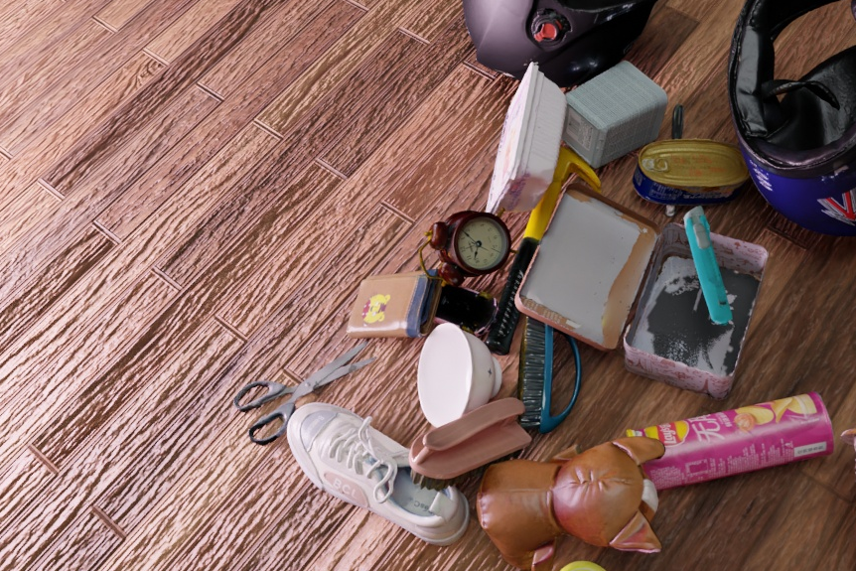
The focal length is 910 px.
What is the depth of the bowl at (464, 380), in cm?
104.1
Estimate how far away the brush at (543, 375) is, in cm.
104.7
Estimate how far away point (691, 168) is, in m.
1.129
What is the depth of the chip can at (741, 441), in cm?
98.0
